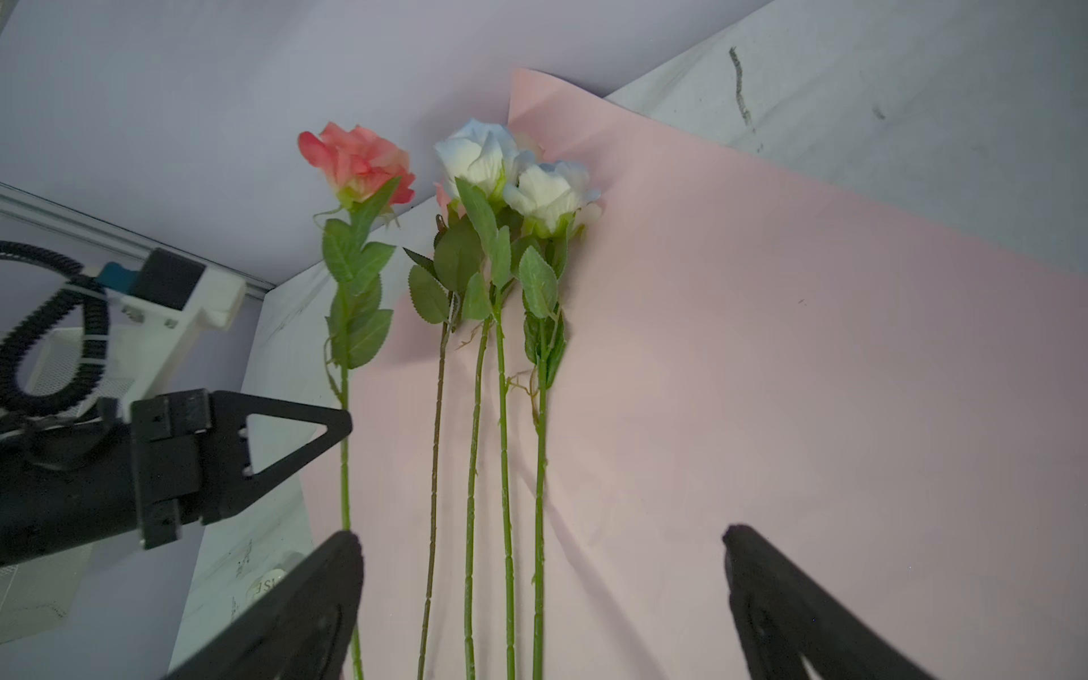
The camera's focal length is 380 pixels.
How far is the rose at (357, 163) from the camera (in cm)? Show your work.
True size: about 6.6 cm
Edges: (318, 167), (408, 159)
Size in the image = sqrt((408 - 318)^2 + (167 - 159)^2) = 90 px
Depth = focal length * true size / size in the image = 380 * 6.6 / 90 = 27.9 cm
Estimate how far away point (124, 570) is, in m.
0.565
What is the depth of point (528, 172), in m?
0.285
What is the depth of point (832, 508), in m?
0.186
